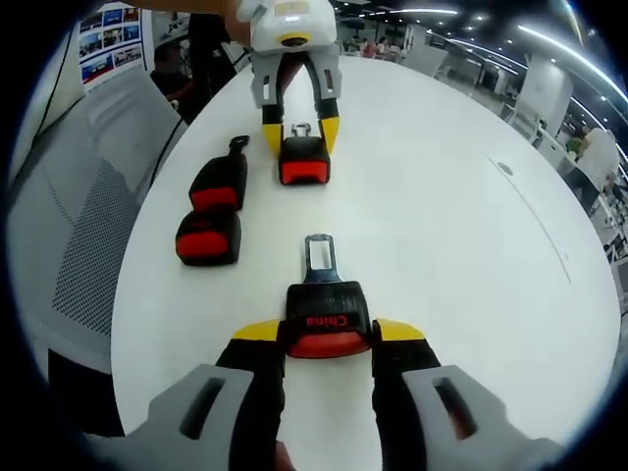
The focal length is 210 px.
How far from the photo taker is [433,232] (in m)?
0.191

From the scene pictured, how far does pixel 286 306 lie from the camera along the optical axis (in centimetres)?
12.8

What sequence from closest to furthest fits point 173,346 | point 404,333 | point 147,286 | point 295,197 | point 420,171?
point 404,333 → point 173,346 → point 147,286 → point 295,197 → point 420,171

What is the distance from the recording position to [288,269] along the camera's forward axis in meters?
0.159

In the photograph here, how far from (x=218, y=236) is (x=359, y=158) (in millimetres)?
204

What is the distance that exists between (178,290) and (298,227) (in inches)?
4.75

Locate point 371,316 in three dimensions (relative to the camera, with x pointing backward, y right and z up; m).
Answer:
(-0.139, 0.038, -0.059)

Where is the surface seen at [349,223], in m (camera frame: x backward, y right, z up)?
(-0.191, 0.028, 0.011)

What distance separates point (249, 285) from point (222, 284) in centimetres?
2.3

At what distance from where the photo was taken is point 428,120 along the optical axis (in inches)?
13.90

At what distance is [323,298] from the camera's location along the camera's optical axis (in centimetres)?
12.7

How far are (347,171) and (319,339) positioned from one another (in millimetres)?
193

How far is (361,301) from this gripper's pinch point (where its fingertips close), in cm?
3.0

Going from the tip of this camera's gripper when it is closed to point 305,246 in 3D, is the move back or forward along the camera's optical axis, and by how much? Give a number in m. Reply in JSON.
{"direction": "forward", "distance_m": 0.039}

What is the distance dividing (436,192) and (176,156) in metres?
0.389

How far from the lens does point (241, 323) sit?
0.129 metres

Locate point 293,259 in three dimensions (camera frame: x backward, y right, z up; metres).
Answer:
(-0.164, -0.020, -0.020)

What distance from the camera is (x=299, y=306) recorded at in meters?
0.122

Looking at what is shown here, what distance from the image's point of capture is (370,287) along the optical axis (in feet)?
0.500

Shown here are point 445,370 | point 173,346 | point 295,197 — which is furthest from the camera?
point 295,197

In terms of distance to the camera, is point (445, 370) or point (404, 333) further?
point (404, 333)

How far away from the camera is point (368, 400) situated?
0.101m

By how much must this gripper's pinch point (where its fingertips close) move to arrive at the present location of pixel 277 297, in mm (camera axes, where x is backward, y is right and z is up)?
(-19, -35, 16)

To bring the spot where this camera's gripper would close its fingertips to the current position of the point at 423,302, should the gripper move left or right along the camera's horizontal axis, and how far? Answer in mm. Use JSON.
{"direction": "right", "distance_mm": 79}

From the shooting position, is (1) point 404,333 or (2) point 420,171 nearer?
(1) point 404,333
